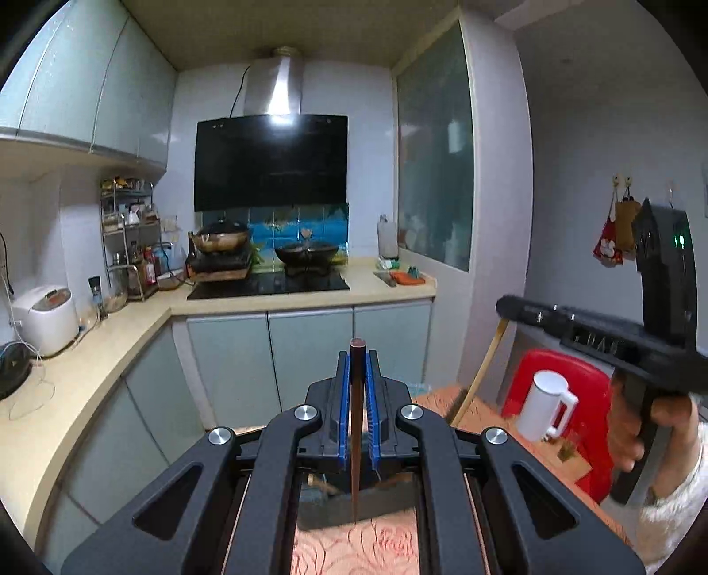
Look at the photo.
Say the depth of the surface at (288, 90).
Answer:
1.189 m
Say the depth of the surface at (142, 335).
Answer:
0.701 m
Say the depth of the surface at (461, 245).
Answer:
1.014 m
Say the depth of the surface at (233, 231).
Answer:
1.156 m
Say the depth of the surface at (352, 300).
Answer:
1.151 m
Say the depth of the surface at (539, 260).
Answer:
1.903 m
